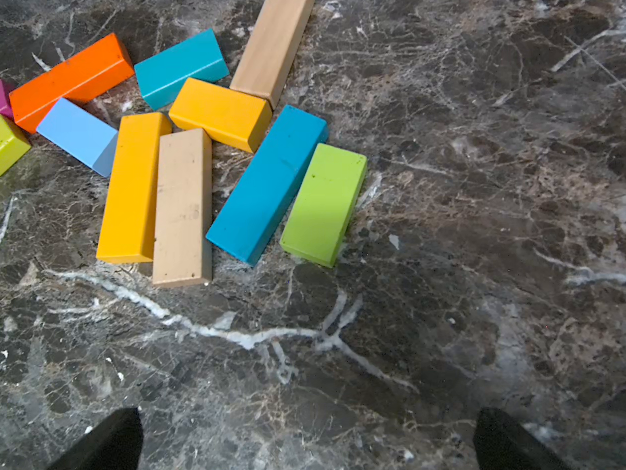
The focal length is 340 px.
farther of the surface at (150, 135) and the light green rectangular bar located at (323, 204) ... The surface at (150, 135).
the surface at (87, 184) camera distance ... 23 cm.
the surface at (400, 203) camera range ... 19 cm.
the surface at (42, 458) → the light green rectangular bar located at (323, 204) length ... 20 cm.
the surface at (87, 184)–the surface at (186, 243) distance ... 10 cm.
